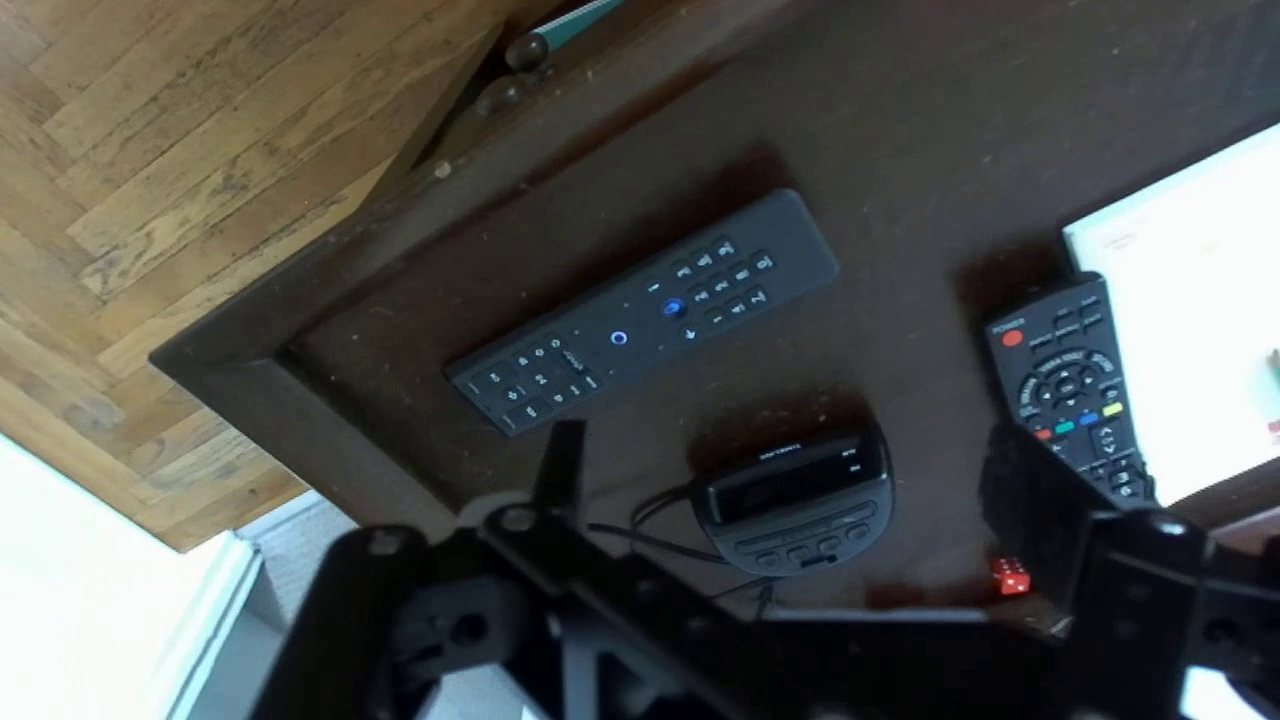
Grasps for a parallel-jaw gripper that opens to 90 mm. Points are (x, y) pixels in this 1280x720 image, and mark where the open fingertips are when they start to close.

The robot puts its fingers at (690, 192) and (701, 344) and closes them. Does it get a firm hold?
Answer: Yes

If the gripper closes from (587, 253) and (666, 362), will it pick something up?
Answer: Yes

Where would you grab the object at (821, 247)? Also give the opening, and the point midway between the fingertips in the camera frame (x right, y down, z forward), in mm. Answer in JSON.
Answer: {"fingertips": [[564, 245], [682, 369]], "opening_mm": 82, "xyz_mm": [-8, -23, 320]}

